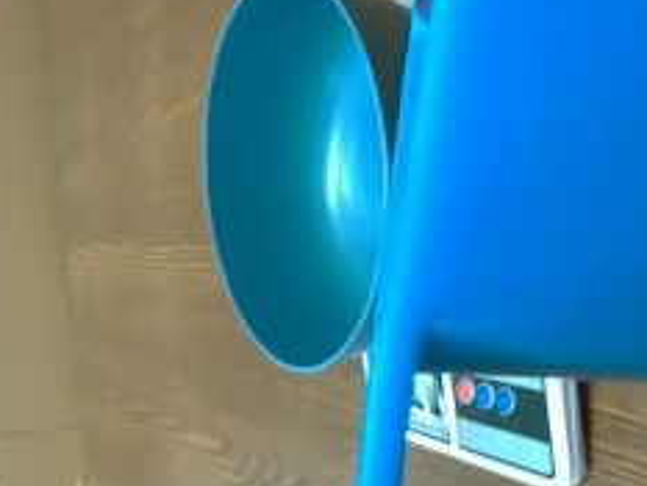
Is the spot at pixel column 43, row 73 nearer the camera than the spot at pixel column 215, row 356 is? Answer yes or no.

no

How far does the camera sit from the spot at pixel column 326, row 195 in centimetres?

46.3 centimetres

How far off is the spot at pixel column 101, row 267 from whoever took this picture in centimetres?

101.4 centimetres

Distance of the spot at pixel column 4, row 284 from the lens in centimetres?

112.4 centimetres

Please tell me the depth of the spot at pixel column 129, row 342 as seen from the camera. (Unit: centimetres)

95.0 centimetres

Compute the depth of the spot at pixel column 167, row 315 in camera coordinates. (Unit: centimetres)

84.0 centimetres

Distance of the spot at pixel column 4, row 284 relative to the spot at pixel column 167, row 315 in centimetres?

37.8 centimetres

